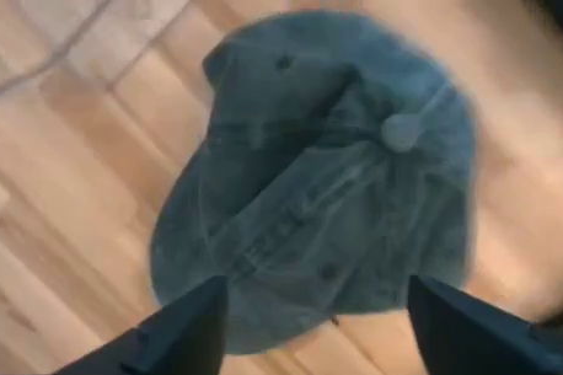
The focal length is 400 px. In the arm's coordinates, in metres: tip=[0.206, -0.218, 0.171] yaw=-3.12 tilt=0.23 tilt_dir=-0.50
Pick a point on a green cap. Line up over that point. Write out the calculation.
Green cap: at (317, 185)
Where the gripper would land: (346, 221)
Error right in the image ≈ -0.014 m
Error up in the image ≈ 0.016 m
Image right, in the arm's axes = (cos(yaw), sin(yaw)) = (cos(-3.12), sin(-3.12)) = (-1.000, -0.022)
Image up, in the arm's axes = (-sin(yaw), cos(yaw)) = (0.022, -1.000)
Move = error right × image right + error up × image up = -0.014 × (-1.000, -0.022) + 0.016 × (0.022, -1.000) = (0.014, -0.016) m
Goal = tip + move = (0.206, -0.218) + (0.014, -0.016) = (0.220, -0.234) m
Length of the move = √(0.014² + (-0.016)²) = 0.021 m
Lined up already (within 0.02 m)? 0.021 ≥ 0.02, so no
